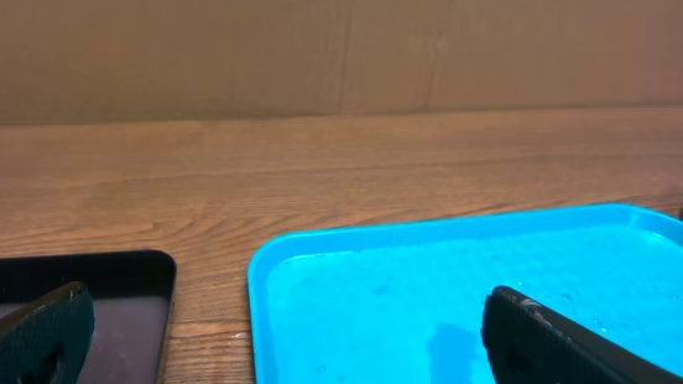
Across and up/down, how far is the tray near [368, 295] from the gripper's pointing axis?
Right 6.2 centimeters, down 15.8 centimeters.

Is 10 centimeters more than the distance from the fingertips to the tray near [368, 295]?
No.

